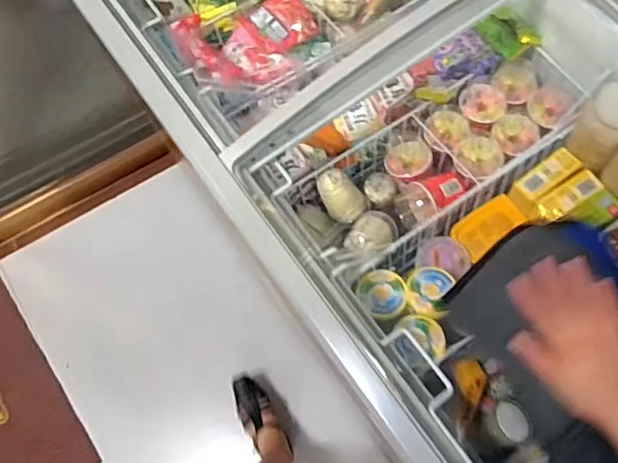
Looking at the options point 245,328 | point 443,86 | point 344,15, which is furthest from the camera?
point 245,328

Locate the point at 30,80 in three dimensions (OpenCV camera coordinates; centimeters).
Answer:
(-95.4, -52.3, 200.5)

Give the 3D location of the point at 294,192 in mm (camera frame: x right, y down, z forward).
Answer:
(-18, -62, 855)

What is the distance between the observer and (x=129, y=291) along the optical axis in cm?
148.6

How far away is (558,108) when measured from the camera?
0.887m

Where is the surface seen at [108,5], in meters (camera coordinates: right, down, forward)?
(-0.277, -0.320, 0.800)

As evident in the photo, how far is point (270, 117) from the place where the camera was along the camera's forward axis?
695 millimetres

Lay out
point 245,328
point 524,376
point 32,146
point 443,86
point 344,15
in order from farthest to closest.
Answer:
1. point 32,146
2. point 245,328
3. point 344,15
4. point 443,86
5. point 524,376

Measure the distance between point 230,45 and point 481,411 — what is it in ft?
2.506

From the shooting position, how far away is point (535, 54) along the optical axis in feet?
2.913

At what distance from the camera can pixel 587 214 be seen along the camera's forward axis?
2.475 ft

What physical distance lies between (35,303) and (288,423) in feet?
2.502

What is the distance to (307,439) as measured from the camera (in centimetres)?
135.4

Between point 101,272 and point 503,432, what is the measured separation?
3.907ft

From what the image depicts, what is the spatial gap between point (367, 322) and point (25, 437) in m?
1.222

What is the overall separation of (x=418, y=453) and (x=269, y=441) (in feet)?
2.491

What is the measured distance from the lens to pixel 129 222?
1.491m

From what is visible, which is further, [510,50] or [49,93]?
[49,93]

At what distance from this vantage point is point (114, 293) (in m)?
1.486

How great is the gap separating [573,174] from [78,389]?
4.320ft

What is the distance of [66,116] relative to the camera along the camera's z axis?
6.317ft

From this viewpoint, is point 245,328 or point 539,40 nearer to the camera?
point 539,40

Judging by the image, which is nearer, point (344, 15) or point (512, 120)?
point (512, 120)
